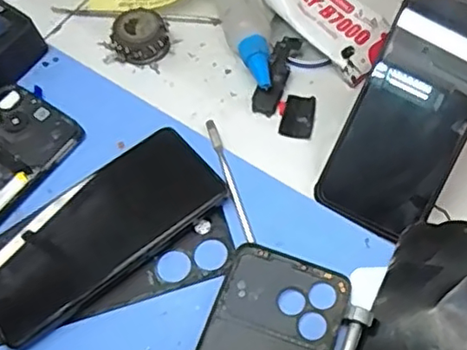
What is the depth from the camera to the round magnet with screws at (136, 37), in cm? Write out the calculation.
Edge pixels: (109, 37), (169, 37)
Real size across the line of sight ≈ 4.6 cm
Size in the image = 169 - 109 = 60 px
Focal length ≈ 600 px
Distance from the camera = focal length * real size / size in the image = 600 * 4.6 / 60 = 46.0 cm
